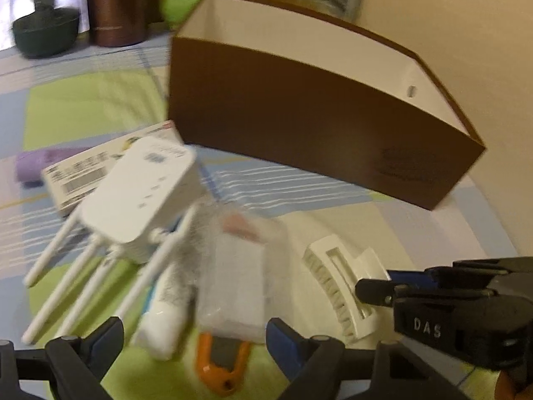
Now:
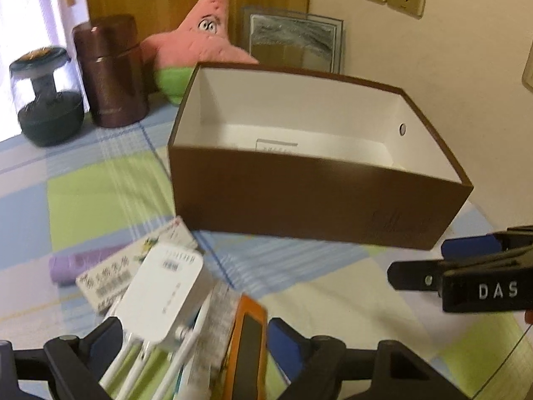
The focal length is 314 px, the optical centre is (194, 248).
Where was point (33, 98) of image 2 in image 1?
[31, 11]
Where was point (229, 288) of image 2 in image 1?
[218, 203]
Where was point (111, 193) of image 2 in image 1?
[96, 101]
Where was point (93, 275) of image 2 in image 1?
[63, 168]
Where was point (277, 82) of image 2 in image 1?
[289, 21]
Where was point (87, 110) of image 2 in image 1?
[83, 30]
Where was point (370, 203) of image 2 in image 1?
[380, 139]
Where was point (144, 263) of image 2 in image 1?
[124, 157]
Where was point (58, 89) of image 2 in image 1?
[57, 5]
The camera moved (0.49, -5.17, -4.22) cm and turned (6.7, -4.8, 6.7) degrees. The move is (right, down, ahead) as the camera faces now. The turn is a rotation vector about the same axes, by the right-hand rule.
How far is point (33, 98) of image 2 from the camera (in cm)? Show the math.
In image 1: (31, 11)
Lens distortion: too large to triangulate
Estimated depth: about 45.2 cm
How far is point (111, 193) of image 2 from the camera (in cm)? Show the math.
In image 1: (96, 101)
Lens distortion: too large to triangulate
Estimated depth: about 41.6 cm
